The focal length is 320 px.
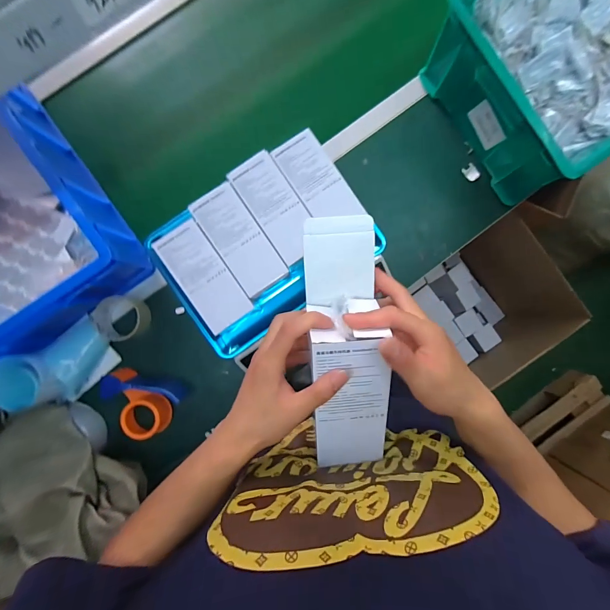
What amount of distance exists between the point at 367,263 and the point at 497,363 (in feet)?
3.77

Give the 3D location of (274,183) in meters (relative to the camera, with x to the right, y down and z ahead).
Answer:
(-0.043, -0.181, 0.477)

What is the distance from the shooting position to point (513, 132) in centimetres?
52.4

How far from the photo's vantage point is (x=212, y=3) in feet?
2.30

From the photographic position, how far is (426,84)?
641 millimetres

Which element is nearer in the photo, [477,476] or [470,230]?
[477,476]

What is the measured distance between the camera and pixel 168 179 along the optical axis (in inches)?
33.26

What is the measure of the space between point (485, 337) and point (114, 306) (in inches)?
42.04

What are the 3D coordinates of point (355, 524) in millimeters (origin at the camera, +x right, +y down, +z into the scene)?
(40, 168, 245)

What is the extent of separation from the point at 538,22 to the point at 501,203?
306mm

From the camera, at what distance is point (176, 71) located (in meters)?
0.75

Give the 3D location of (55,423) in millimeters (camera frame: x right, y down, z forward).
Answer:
(-449, 215, 610)

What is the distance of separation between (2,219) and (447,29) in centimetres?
85.9

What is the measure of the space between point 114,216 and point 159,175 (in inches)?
9.22

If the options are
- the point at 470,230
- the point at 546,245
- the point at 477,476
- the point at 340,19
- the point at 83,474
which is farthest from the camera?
the point at 546,245

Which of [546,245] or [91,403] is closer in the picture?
[91,403]

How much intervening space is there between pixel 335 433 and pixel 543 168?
1.802 ft

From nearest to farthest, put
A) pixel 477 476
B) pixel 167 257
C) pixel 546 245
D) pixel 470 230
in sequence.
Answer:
pixel 477 476 < pixel 167 257 < pixel 470 230 < pixel 546 245

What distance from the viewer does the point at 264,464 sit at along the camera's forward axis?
1.092ft

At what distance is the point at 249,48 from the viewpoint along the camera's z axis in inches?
29.82

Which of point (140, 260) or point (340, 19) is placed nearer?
point (140, 260)

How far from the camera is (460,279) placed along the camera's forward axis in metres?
1.05

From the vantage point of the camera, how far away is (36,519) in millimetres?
572
